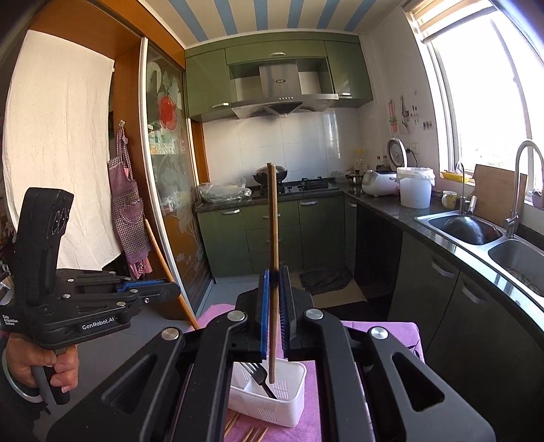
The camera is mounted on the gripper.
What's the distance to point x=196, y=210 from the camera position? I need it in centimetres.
172.1 cm
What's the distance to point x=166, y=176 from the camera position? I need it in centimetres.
132.5 cm
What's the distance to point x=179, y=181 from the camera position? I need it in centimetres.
153.6 cm
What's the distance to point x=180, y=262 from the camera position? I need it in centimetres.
138.8 cm
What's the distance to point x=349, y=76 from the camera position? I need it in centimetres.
150.0 cm
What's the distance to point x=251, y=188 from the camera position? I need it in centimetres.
212.2 cm
